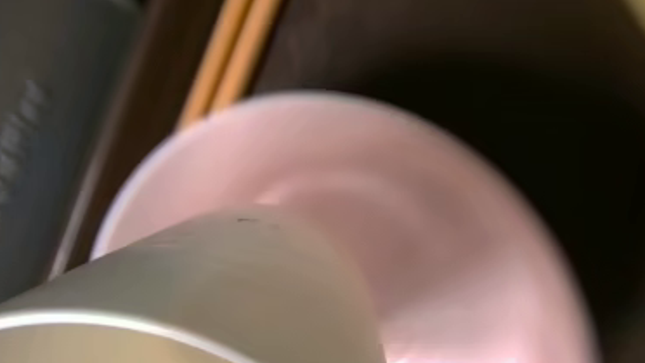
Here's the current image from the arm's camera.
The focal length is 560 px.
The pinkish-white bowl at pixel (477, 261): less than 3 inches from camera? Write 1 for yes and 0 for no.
0

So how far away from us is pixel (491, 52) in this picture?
About 14.4 centimeters.

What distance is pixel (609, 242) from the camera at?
About 13.5 centimeters.

